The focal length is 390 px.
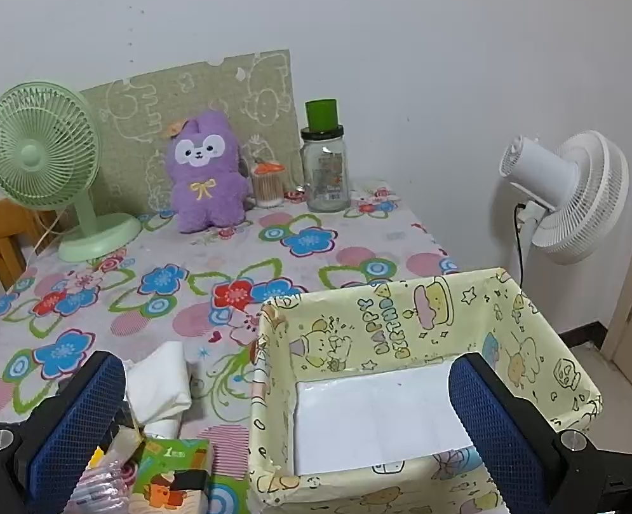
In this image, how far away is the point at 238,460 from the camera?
26.9 cm

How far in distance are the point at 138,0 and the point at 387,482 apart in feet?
2.615

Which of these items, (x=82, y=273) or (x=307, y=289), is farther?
(x=82, y=273)

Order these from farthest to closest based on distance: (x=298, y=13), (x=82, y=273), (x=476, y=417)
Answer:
(x=298, y=13) → (x=82, y=273) → (x=476, y=417)

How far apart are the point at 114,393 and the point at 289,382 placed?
20.0 centimetres

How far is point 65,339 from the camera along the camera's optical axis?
411 millimetres

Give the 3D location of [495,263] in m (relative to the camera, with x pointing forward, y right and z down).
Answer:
(0.945, 0.468, 0.018)

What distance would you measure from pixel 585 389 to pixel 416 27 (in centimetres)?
71.5

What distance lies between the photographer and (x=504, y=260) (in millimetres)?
947

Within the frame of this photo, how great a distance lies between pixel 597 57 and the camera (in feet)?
2.328

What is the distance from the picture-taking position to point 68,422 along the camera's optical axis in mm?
71

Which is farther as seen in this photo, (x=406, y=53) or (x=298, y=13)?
(x=406, y=53)

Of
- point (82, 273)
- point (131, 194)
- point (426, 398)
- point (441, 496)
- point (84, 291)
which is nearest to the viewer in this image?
point (441, 496)

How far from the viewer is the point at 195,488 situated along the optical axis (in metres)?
0.225

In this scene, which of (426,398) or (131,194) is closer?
(426,398)

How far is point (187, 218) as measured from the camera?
63.9cm

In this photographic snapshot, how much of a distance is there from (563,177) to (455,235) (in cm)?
30.7

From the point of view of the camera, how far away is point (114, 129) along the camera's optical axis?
67.6 centimetres

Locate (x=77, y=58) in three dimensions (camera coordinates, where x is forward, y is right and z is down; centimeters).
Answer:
(59.2, -46.1, -38.8)

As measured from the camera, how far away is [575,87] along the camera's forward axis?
0.746 metres

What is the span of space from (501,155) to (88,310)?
868mm

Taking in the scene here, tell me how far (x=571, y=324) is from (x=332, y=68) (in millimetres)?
1119

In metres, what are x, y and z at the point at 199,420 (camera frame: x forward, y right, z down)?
(0.307, -0.098, 0.142)
